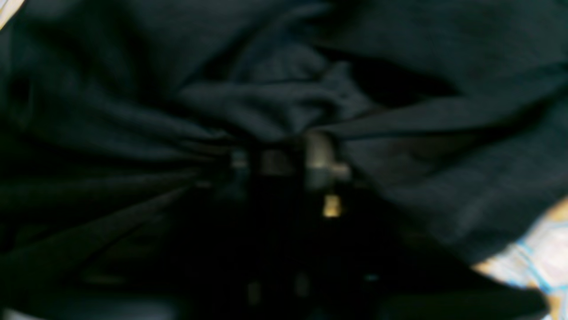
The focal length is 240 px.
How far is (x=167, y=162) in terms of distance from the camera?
0.395 ft

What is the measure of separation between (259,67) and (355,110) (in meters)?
0.05

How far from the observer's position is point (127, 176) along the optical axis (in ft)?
0.40

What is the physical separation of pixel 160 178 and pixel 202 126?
1.32 inches

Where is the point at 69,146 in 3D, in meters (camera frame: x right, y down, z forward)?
(-0.117, -0.008, 0.126)

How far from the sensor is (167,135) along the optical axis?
0.12 m

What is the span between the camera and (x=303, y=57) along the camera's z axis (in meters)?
0.12

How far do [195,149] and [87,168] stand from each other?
60 mm

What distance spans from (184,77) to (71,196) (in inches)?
3.31

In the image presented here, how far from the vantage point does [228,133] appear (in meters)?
0.12

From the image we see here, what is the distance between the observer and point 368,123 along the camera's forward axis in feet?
0.39

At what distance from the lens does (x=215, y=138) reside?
0.385ft

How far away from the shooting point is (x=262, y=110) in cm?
11.7

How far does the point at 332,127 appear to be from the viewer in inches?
4.61

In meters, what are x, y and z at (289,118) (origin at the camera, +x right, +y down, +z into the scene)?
(0.001, -0.021, 0.115)

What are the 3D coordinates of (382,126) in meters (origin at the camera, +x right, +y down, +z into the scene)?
(0.046, -0.018, 0.119)
